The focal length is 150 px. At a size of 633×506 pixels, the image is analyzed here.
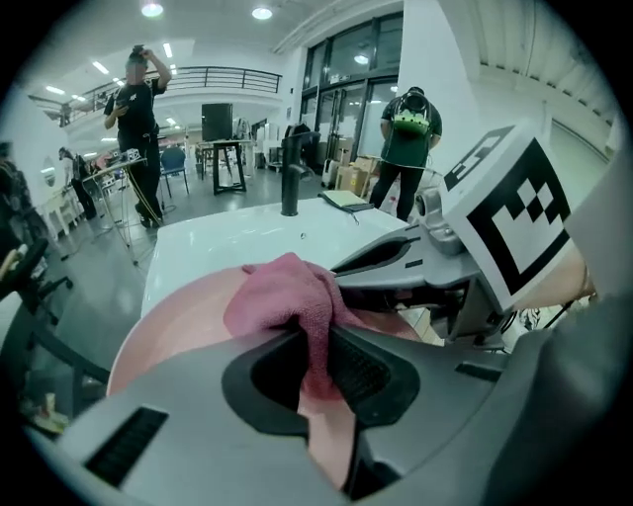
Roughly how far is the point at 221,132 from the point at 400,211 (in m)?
2.427

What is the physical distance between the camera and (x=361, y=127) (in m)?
2.792

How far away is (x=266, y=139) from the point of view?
3965mm

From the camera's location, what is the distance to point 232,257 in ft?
0.788

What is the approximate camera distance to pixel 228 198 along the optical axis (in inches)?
73.29

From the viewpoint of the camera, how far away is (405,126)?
1.047 metres

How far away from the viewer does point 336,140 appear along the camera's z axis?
3.330 meters

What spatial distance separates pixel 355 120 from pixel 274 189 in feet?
8.612

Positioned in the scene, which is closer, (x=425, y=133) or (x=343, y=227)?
(x=343, y=227)

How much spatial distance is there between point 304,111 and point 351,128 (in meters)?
1.879

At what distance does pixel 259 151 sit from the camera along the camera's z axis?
4091 millimetres

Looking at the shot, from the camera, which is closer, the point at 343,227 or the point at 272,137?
the point at 343,227

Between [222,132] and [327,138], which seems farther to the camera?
[327,138]

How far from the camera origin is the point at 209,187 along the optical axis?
2182mm

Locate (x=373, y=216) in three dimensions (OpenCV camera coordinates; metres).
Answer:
(0.191, -0.109, 0.460)

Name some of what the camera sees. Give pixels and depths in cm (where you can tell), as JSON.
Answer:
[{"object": "pink plate", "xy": [168, 326]}, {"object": "pink cloth", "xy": [282, 296], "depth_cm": 9.9}]

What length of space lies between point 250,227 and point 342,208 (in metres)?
0.275

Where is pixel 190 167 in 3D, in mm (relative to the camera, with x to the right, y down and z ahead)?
(-3160, -2125, 2885)
